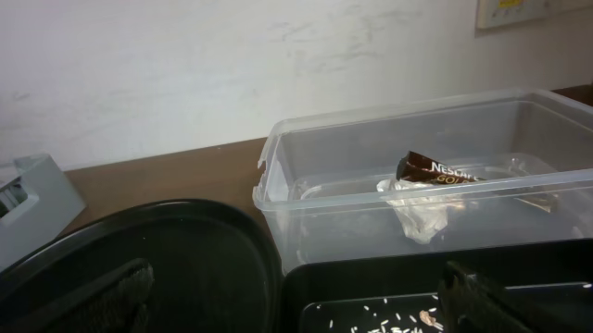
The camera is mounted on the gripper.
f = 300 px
Please tell me the depth of the spot at pixel (x=122, y=246) as seen from the camera. Report lengths in cm. Format: JSON
=> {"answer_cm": 38.6}
Please tell me the depth of the spot at pixel (x=191, y=272) as seen from the camera. Report lengths in cm. Format: JSON
=> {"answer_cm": 32.6}
Please tell me the depth of the spot at pixel (x=553, y=296) as seen from the camera. Report lengths in cm. Format: JSON
=> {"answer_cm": 24.0}
Please tell me the depth of the spot at pixel (x=380, y=43) as seen from the camera. Report lengths in cm. Format: JSON
=> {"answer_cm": 54.5}
Please tell me the depth of the spot at pixel (x=241, y=132) as seen from the camera. Report lengths in cm. Format: JSON
=> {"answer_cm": 62.9}
Please tell me the depth of the spot at pixel (x=295, y=224) as seen from the camera. Report lengths in cm. Format: JSON
=> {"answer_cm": 27.4}
